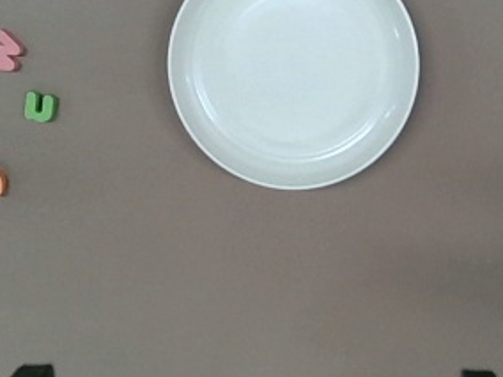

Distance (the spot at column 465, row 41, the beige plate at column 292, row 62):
14 centimetres
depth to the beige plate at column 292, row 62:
55 centimetres
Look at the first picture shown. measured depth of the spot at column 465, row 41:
54 centimetres
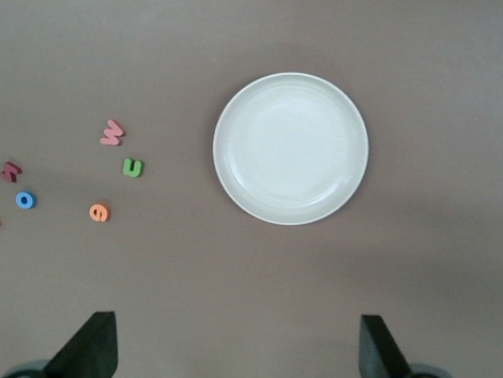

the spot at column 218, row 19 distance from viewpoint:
52 centimetres
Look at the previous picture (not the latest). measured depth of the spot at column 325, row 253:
61 centimetres
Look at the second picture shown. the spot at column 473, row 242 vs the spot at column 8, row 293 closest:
The spot at column 473, row 242
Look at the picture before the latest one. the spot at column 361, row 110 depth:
56 centimetres
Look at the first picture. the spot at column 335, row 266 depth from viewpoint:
61 centimetres
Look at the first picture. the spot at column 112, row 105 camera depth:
59 centimetres
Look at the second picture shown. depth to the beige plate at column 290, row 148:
55 centimetres
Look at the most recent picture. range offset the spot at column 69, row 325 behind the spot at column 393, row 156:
12 centimetres
